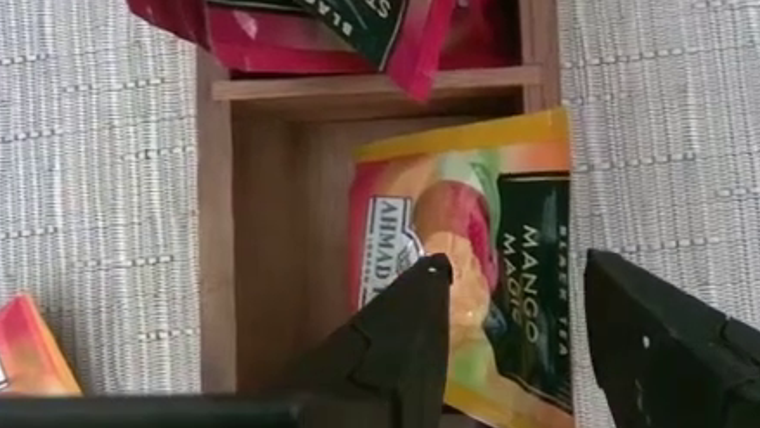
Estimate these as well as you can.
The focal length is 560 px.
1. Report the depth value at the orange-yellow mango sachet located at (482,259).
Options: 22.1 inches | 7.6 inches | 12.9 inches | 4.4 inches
4.4 inches
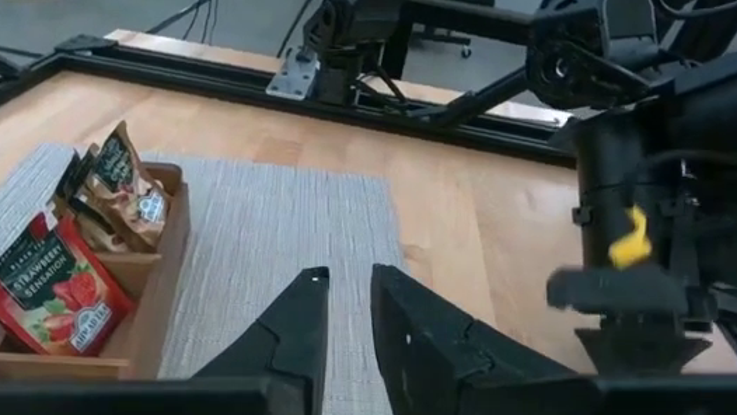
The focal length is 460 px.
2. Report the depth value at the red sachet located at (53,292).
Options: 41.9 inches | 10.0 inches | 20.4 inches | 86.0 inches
10.0 inches
